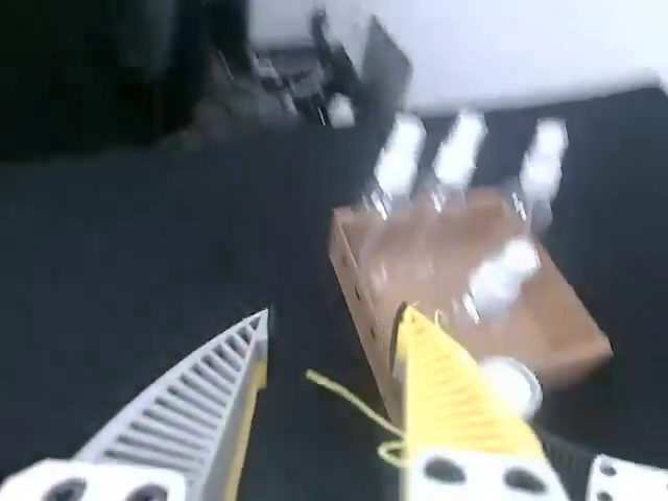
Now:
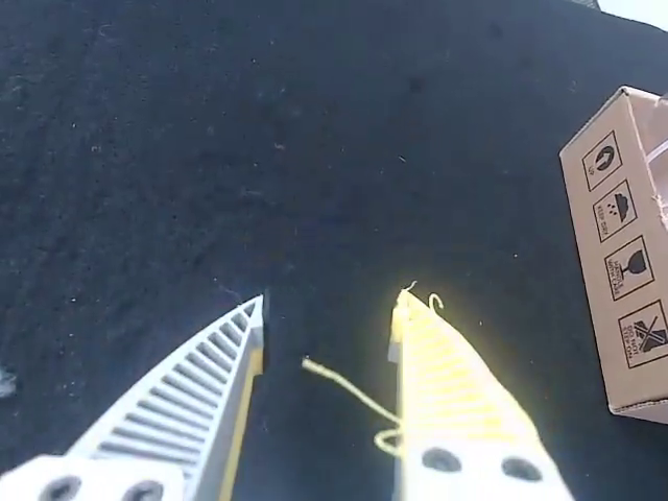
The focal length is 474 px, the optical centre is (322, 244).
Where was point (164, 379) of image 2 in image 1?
on the gripper
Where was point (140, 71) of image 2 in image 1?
[23, 328]
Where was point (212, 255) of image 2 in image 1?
hidden
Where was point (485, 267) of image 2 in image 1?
[301, 364]
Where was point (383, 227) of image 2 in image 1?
hidden
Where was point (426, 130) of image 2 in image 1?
[240, 279]
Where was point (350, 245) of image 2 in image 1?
hidden
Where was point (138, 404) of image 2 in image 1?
on the gripper
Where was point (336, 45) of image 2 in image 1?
[160, 240]
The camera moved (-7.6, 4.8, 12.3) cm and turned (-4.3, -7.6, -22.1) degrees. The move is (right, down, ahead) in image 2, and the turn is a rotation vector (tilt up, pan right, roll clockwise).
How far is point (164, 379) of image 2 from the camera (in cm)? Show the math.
Match in image 1: it moves with the camera, so can't triangulate
Estimated depth ~ 9.8 cm
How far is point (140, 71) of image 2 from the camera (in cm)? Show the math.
Match in image 1: (23, 328)
Lens distortion: small
Without the rotation = (23, 328) rotated by (4.3, 7.6, 22.1) degrees = (102, 190)
Shift in y = 190 - 71 = 119 px
Pixels from centre = 190 - 244 = -54 px
Depth = (focal length * move down - pixels from centre * move ahead) / shift = (474 * 4.8 - (-54) * 12.3) / 119 = (2275.2 - (-664.2)) / 119 = 2939.4 / 119 = 24.7 cm
